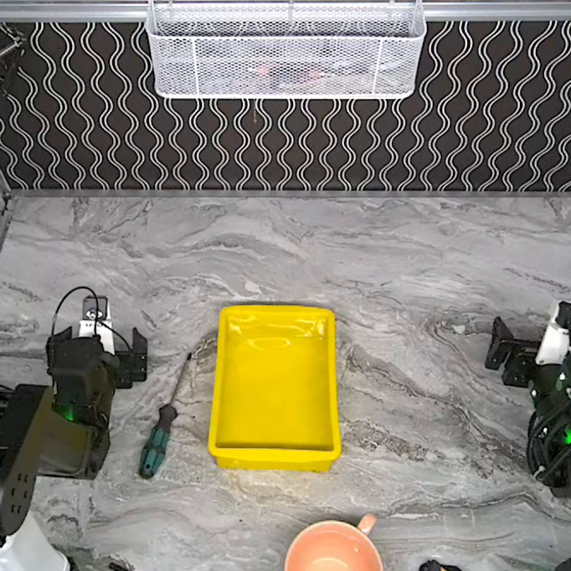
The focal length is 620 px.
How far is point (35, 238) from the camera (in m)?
1.162
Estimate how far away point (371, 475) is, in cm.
88.7
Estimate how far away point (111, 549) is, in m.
0.824
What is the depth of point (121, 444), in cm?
91.2
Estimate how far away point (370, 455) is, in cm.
90.4
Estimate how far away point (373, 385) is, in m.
0.975
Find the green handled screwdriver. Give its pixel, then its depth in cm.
(156, 447), 88.4 cm
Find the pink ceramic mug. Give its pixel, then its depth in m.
(335, 568), 0.800 m
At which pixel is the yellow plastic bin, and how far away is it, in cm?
(276, 369), 99.0 cm
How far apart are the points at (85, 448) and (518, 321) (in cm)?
72.6
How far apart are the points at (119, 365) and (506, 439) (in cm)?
57.1
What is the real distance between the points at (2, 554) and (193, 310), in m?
0.574
